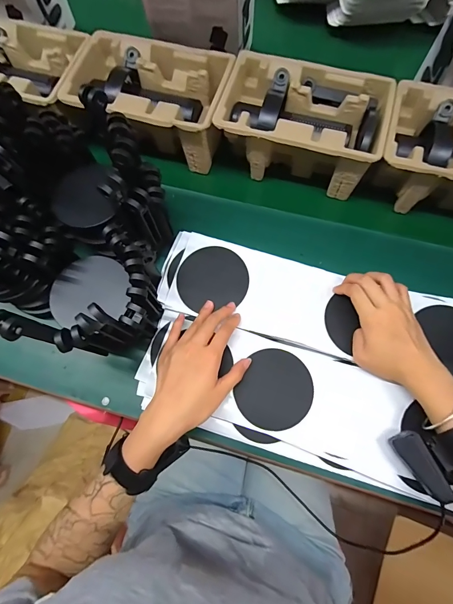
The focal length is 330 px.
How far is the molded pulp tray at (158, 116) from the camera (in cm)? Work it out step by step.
Opposite edges: (59, 100), (218, 130)
Real size ≈ 25.4 cm
Apparent size = √((218 − 59)² + (130 − 100)²) = 162 px
Depth = focal length × real size ÷ apparent size = 330 × 25.4 ÷ 162 = 51.7 cm
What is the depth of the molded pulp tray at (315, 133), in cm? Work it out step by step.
Opposite edges: (216, 108), (385, 143)
Real size ≈ 25.9 cm
Apparent size = √((385 − 216)² + (143 − 108)²) = 173 px
Depth = focal length × real size ÷ apparent size = 330 × 25.9 ÷ 173 = 49.4 cm
